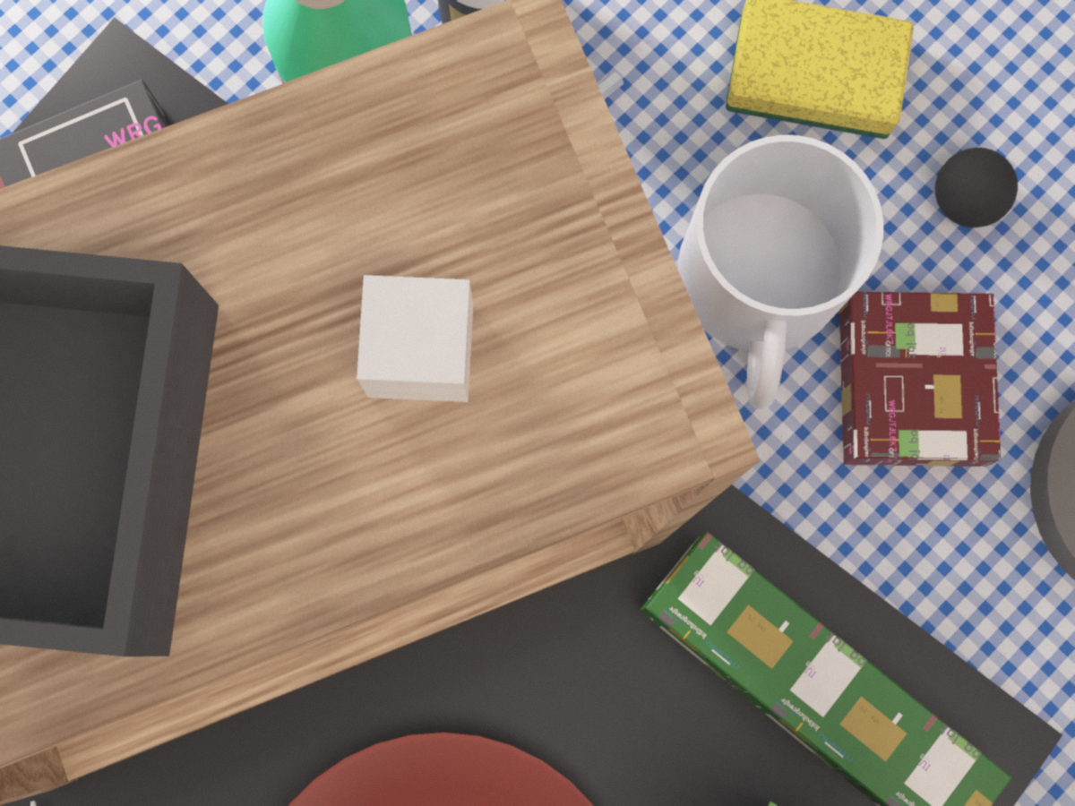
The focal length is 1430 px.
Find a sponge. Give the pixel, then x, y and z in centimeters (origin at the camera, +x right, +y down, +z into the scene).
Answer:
[820,66], at (14.2, -16.9, 71.9)

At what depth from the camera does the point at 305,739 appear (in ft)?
2.238

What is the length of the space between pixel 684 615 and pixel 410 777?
14.9 centimetres

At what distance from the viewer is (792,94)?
0.716 metres

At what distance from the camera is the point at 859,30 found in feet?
2.370

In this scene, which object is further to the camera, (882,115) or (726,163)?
(882,115)

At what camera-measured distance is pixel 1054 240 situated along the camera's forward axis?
73.0 centimetres

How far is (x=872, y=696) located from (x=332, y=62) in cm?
36.7

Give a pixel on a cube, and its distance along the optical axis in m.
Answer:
[416, 338], 0.375 m

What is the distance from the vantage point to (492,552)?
0.393m

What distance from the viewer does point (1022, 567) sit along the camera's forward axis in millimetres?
701

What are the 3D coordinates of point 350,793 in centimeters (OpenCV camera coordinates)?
(-8.7, 18.2, 66.3)

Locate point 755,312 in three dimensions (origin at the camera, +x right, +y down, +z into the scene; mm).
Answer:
(99, -41, 648)

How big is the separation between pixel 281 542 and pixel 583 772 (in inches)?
13.06

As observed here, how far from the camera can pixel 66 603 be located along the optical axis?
0.387 meters

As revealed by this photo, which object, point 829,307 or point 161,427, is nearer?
point 161,427

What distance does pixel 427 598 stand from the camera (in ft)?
2.232

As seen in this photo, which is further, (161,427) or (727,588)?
(727,588)

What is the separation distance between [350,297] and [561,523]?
8.8 cm
